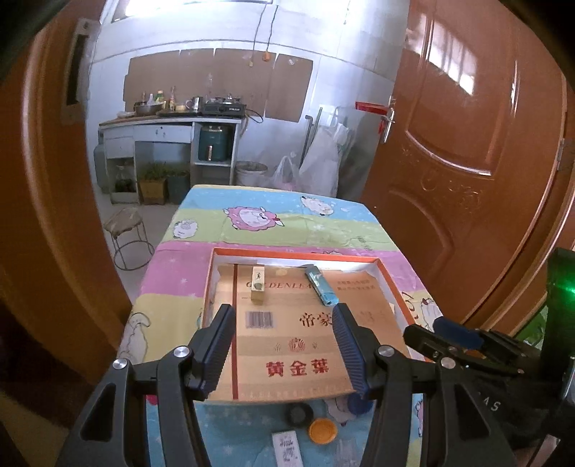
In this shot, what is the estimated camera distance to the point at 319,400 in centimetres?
21.0

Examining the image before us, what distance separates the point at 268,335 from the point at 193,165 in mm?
1645

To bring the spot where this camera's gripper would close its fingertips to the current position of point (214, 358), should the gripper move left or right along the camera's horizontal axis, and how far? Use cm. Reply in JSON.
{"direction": "left", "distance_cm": 2.9}

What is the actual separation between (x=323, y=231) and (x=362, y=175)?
1.23 meters

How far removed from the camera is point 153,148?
1553 mm

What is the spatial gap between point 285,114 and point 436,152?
5.142 ft

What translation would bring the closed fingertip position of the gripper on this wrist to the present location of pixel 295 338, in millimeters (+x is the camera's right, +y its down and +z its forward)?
(12, 78, 138)

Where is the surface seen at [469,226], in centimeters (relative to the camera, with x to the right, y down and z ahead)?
(55.9, -7.5, 49.5)

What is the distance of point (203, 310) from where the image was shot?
24.7 centimetres

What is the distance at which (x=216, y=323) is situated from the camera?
3.84 inches

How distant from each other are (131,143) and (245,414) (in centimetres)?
187.8

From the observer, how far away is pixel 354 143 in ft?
4.97

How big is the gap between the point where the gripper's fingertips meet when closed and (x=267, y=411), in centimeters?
15.2

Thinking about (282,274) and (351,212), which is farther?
(351,212)

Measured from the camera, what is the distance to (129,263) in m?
1.11

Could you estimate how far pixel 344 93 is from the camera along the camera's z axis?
5.468 feet

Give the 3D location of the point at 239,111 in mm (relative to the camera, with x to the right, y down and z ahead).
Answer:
(-318, -962, 1286)

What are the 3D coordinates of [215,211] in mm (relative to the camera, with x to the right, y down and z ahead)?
(-164, -92, 488)

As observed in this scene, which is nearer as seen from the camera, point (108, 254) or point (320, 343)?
point (108, 254)

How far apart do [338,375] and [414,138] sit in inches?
35.51

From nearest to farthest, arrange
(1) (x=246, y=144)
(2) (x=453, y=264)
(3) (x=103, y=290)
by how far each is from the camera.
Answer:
(3) (x=103, y=290) → (2) (x=453, y=264) → (1) (x=246, y=144)

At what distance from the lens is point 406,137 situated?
751 mm

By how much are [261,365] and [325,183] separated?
138.8 cm

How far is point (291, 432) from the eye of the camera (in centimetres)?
16.9

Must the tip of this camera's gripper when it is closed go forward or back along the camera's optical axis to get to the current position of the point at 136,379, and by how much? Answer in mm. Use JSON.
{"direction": "back", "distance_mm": 71}

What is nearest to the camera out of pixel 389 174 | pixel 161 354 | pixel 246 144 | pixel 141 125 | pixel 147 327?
pixel 161 354
